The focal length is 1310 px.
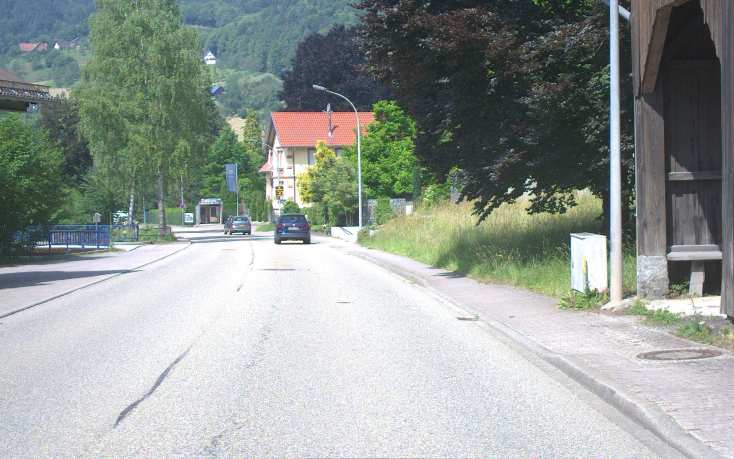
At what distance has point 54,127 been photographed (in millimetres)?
52100

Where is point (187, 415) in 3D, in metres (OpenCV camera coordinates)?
(-1.29, 1.39, 9.58)

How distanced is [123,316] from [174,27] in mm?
56851

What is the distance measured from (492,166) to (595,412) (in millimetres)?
14666

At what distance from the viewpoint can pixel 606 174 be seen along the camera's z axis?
2363cm

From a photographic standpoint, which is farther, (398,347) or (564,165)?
(564,165)

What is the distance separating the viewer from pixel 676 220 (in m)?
17.3

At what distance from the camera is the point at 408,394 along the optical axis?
10.7 meters

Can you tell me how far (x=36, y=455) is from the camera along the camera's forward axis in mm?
8049

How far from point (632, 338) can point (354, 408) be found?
5.50 m

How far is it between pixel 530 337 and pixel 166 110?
62235 millimetres

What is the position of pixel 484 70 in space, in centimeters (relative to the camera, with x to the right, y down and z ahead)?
(215, -273, 2333)

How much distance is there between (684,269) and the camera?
57.7ft

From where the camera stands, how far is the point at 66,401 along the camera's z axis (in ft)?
34.0

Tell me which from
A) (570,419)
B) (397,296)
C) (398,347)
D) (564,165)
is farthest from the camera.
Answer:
(564,165)

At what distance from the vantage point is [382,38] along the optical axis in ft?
82.7

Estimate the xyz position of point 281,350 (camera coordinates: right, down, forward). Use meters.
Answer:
(-0.88, 1.33, 13.96)

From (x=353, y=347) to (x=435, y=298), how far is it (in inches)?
322

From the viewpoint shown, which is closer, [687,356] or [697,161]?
[687,356]

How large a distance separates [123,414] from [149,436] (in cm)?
94

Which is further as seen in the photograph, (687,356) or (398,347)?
(398,347)

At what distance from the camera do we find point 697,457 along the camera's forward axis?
26.3 feet

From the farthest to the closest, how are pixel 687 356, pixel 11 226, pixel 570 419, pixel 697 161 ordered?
pixel 11 226 → pixel 697 161 → pixel 687 356 → pixel 570 419
